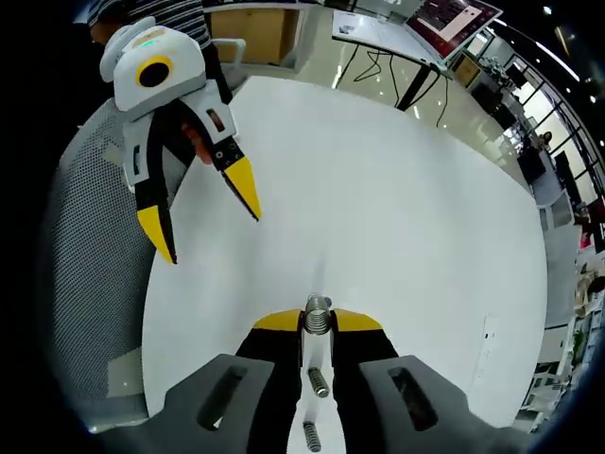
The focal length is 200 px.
Between the point at x=294, y=250 and the spring seen at x=318, y=317, which is further from where the shot was taken? Tell me briefly. It would be the point at x=294, y=250.
Give me the range from the camera to the point at x=248, y=340. Measure in centimeters. Tell me briefly. The point at x=248, y=340 sits about 7.1 cm away.
For this photo, is the point at x=329, y=130 or the point at x=441, y=266 closer to the camera? Tell me briefly. The point at x=441, y=266, by the look of it.
Between the point at x=239, y=218 and the point at x=208, y=300, which is nearer the lens? Tell me briefly. The point at x=208, y=300 is the nearer one.
Could you estimate how far the point at x=369, y=177 is from the camera, in centimeters? Tell me briefly. Estimated at 29.8 cm.
Find the distance between the point at x=294, y=250 and the spring seen at x=318, y=317. Measure in centimeters. Tell me briefly. Approximately 13.5 cm.
